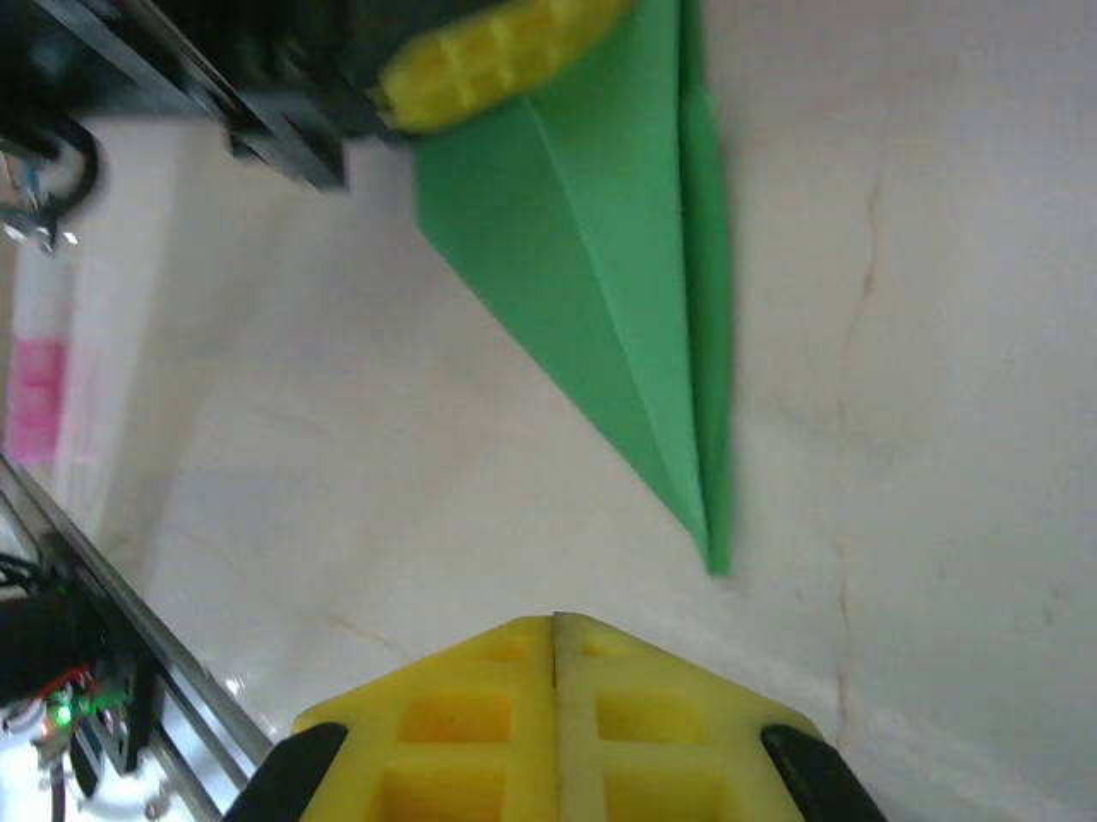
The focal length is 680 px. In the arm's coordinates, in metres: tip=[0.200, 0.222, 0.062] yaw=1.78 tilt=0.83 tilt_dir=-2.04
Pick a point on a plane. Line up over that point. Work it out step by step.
Plane: pixel (592, 259)
Going straight down, the gripper lands at: (731, 582)
Error right in the picture ≈ -0.034 m
Error up in the picture ≈ 0.071 m
Picture right, in the arm's axes = (cos(yaw), sin(yaw)) = (cos(1.78), sin(1.78)) = (-0.208, 0.978)
Picture up, in the arm's axes = (-sin(yaw), cos(yaw)) = (-0.978, -0.208)
Move = error right × picture right + error up × picture up = -0.034 × (-0.208, 0.978) + 0.071 × (-0.978, -0.208) = (-0.062, -0.048) m
Goal = tip + move = (0.200, 0.222) + (-0.062, -0.048) = (0.138, 0.174) m
Length of the move = √((-0.062)² + (-0.048)²) = 0.078 m
Lined up before moving (within 0.02 m)? 0.078 ≥ 0.02, so no
